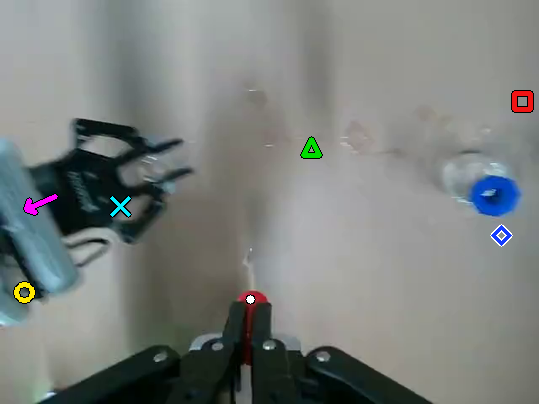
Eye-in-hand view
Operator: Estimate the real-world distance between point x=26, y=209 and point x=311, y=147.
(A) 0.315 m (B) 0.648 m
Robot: A
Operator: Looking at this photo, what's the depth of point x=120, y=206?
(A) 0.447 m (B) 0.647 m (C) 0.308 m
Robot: C
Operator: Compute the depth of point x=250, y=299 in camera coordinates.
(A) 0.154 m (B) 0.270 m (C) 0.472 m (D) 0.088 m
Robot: A
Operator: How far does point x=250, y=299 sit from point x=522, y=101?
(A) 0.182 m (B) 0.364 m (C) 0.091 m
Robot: B
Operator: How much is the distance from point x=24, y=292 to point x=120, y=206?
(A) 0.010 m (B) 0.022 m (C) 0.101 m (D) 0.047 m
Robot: C
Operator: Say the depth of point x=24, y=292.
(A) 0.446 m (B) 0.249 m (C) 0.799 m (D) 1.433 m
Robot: B
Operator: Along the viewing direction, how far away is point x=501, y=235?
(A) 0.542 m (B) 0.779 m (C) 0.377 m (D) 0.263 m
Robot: C
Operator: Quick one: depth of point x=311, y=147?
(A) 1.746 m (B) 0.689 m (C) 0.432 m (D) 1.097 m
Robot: C
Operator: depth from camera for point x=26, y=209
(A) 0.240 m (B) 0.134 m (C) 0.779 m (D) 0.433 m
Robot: A
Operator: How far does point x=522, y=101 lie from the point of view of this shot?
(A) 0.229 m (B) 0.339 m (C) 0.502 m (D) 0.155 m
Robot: B
